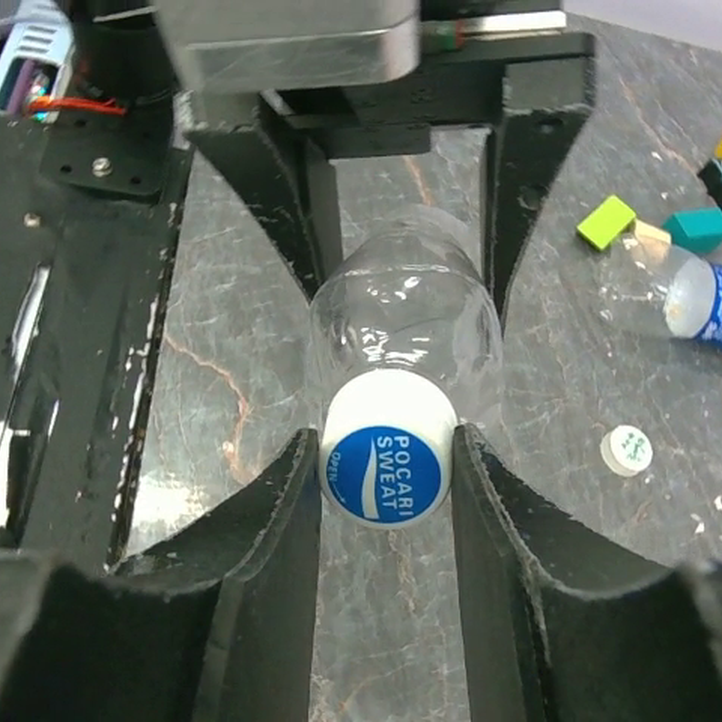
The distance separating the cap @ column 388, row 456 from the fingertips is 2.9 centimeters.
